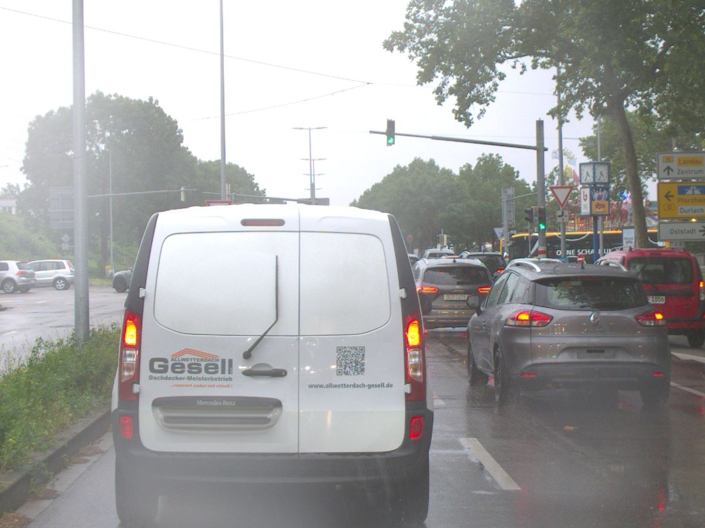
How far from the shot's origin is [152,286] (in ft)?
27.7

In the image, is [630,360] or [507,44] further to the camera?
[507,44]

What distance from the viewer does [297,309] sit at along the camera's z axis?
831 centimetres

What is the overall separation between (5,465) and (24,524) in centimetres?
104

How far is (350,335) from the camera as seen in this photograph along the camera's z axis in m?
8.31

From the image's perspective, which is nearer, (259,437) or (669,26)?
(259,437)

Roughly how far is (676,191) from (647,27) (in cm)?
843

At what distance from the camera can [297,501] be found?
826cm

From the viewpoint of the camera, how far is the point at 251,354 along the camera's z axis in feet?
27.1

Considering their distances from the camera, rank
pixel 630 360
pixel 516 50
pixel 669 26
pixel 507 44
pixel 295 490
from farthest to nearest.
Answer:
pixel 516 50, pixel 507 44, pixel 669 26, pixel 630 360, pixel 295 490

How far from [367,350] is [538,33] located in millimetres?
35786

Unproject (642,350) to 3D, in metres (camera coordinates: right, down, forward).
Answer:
(2.74, 0.81, 15.28)

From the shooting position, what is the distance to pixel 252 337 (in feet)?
27.2

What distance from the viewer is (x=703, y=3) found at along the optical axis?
30.4m

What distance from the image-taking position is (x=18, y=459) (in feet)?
32.6

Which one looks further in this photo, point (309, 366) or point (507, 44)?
point (507, 44)

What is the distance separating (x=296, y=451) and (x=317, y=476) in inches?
6.6

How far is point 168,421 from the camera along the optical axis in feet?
27.3

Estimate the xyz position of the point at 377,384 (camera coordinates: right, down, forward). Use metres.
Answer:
(0.13, 0.62, 8.34)

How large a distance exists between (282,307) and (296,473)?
33.6 inches

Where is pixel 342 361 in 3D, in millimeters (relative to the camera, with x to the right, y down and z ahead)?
(-49, 502, 8307)

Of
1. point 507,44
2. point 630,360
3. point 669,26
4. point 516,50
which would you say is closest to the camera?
point 630,360

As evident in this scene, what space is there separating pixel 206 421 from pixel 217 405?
103 mm
